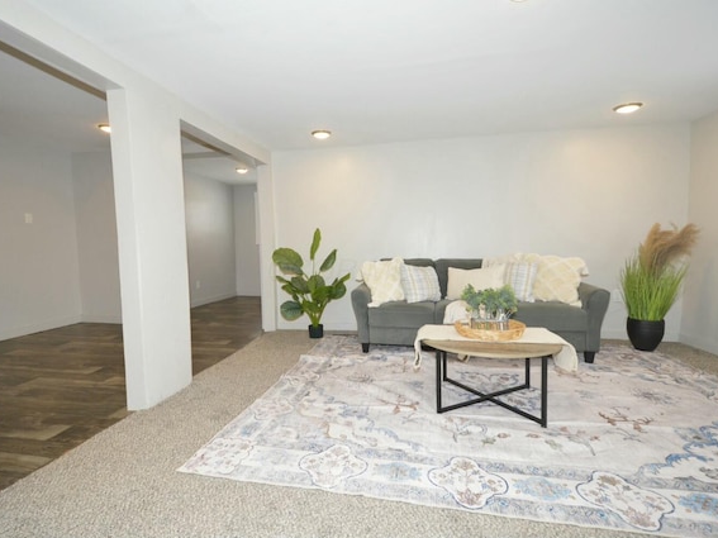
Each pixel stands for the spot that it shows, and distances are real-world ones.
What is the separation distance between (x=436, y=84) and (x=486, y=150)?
5.78ft

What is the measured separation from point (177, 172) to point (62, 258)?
338 cm

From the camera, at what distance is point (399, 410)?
2.35 meters

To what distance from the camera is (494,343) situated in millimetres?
2179

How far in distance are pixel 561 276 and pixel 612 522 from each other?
251 cm

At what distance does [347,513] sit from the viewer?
146cm

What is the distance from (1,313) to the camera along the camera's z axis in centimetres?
402

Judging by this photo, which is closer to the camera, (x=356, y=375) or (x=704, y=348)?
(x=356, y=375)

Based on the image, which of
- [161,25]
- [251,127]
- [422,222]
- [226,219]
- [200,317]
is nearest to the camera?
[161,25]

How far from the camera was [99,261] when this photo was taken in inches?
195

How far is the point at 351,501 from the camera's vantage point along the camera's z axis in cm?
153

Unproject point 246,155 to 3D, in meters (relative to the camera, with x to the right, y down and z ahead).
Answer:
(-1.25, -1.25, 3.97)

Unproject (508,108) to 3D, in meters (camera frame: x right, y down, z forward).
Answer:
(1.33, -1.44, 3.31)

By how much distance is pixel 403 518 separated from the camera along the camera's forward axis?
144cm

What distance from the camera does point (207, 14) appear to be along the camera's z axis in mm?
1814

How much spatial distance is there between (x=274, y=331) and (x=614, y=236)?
4071mm

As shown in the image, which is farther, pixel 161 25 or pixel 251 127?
pixel 251 127

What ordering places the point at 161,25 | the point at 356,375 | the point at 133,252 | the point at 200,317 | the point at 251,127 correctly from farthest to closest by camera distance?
the point at 200,317 > the point at 251,127 > the point at 356,375 > the point at 133,252 > the point at 161,25

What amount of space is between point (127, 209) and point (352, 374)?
2.04 m

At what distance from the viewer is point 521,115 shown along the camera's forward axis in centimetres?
353

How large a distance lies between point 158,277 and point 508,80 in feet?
9.47

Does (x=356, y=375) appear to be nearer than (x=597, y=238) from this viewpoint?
Yes

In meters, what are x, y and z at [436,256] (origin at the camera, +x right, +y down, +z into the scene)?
(0.92, -0.15, 4.42)
